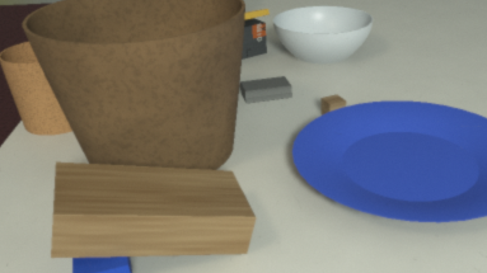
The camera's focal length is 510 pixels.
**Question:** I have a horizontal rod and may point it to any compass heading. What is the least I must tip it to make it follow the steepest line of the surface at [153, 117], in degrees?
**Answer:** 81

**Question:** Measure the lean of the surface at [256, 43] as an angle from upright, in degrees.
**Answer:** 0

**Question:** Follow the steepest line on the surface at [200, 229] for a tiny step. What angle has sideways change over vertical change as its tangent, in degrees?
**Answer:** 0

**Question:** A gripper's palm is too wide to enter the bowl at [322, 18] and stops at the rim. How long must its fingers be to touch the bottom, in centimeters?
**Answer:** 4.6

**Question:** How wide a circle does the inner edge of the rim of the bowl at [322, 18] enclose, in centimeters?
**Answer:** 13.6

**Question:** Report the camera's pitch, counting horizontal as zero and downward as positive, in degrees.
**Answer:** 28

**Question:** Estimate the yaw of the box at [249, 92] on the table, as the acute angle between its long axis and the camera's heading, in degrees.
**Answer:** 81

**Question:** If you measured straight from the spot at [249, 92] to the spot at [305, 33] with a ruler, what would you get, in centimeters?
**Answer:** 12.5

